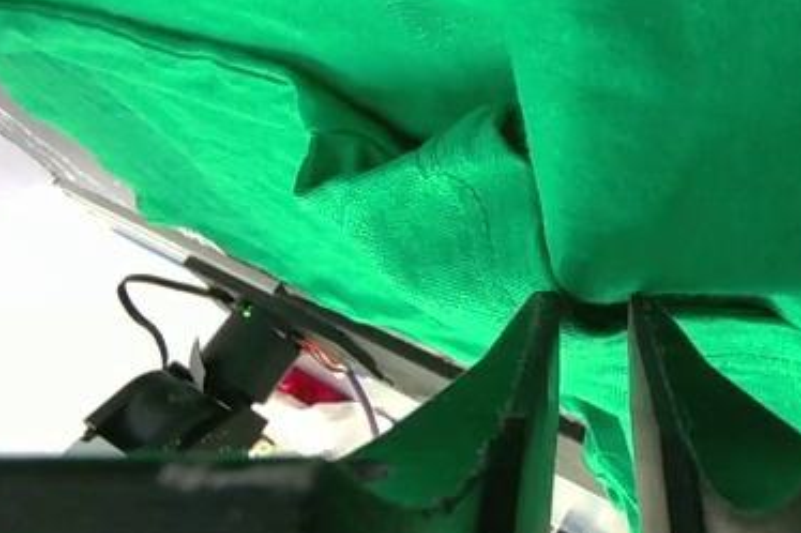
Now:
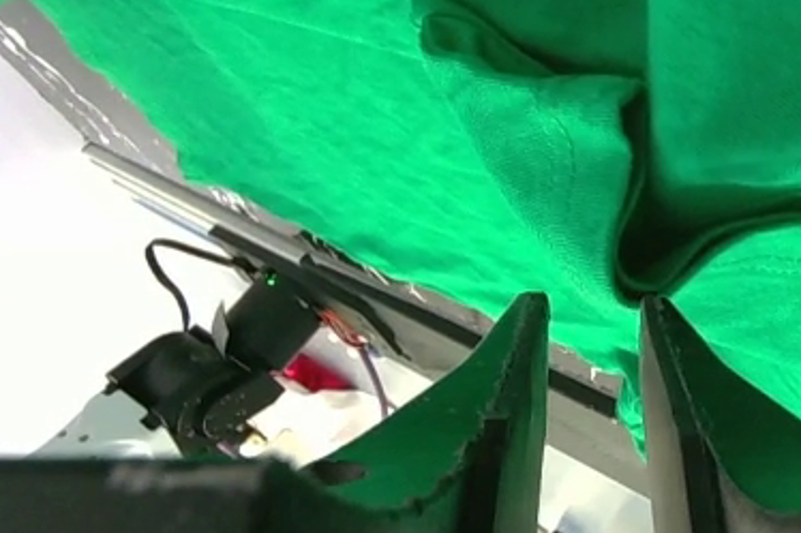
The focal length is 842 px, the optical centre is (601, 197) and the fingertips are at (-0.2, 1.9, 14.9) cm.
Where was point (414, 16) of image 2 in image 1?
[306, 114]
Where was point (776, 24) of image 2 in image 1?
[666, 163]
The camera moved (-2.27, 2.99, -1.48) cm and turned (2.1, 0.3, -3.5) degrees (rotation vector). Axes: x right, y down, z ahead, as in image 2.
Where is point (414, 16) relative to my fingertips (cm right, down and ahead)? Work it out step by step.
Same point in image 1: (306, 114)
Lens distortion: small
Without the rotation = (306, 114) rotated by (-2.1, -0.3, 3.5) degrees = (307, 127)
Disparity in y = 127 - 16 = 111 px
Pixels from centre = 127 - 197 = -70 px
Depth = (focal length × move down - pixels from centre × move ahead) / disparity = (842 × 2.99 - (-70) × (-1.48)) / 111 = (2517.58 - 103.6) / 111 = 2413.98 / 111 = 21.7 cm
Right of the camera = (x - centre x) × depth / focal length = (414 - 601) × 21.7 / 842 = -4.8 cm
Down from the camera = (y - centre y) × depth / focal length = (16 - 197) × 21.7 / 842 = -4.7 cm
Offset = (right, down, depth) - fingertips = (-4.8, -4.7, 21.7) - (-0.2, 1.9, 14.9) = (-4.6, -6.6, 6.8) cm
Between the fingers? no
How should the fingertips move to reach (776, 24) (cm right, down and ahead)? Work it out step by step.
Same point in image 1: (666, 163)
Lens distortion: small
Without the rotation = (666, 163) rotated by (-2.1, -0.3, 3.5) degrees = (663, 198)
Disparity in y = 198 - 24 = 174 px
Pixels from centre = 198 - 197 = 1 px
Depth = (focal length × move down - pixels from centre × move ahead) / disparity = (842 × 2.99 - 1 × (-1.48)) / 174 = (2517.58 - (-1.48)) / 174 = 2519.06 / 174 = 14.5 cm
Right of the camera = (x - centre x) × depth / focal length = (776 - 601) × 14.5 / 842 = 3.0 cm
Down from the camera = (y - centre y) × depth / focal length = (24 - 197) × 14.5 / 842 = -3.0 cm
Offset = (right, down, depth) - fingertips = (3.0, -3.0, 14.5) - (-0.2, 1.9, 14.9) = (3.2, -4.9, -0.4) cm
Between the fingers? no
